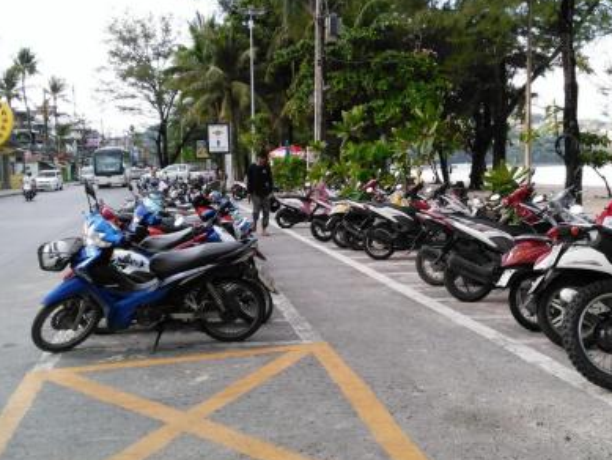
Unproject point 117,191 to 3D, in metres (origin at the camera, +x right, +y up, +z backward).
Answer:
(-11.41, 2.38, -47.50)

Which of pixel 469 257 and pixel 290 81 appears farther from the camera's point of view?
pixel 290 81

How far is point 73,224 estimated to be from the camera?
19.2 meters

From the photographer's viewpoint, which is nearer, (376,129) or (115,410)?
(115,410)

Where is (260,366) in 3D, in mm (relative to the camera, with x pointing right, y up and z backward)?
(-322, -975, -5598)

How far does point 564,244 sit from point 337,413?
1965 mm

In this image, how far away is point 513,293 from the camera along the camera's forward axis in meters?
6.49

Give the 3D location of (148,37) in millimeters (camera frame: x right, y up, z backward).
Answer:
(-11229, 13828, -55265)

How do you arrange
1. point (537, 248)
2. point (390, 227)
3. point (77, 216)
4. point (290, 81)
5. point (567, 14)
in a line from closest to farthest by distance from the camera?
point (537, 248) < point (567, 14) < point (390, 227) < point (77, 216) < point (290, 81)

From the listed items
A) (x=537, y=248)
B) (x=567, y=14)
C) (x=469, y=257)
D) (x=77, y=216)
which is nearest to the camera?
(x=537, y=248)

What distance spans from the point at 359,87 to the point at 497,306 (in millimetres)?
23378

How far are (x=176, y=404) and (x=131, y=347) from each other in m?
1.64

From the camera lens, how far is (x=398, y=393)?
4.85 metres

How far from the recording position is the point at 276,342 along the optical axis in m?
6.29

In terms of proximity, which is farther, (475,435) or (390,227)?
(390,227)

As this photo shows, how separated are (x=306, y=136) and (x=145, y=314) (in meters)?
34.5

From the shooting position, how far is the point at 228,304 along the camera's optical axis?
20.5 feet

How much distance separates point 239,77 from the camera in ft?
138

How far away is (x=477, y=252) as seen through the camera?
7.80 meters

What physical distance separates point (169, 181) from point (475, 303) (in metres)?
12.0

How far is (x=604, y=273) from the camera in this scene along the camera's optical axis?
16.5 ft

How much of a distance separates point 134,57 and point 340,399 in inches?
2135

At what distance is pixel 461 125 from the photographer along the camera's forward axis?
34.0 m
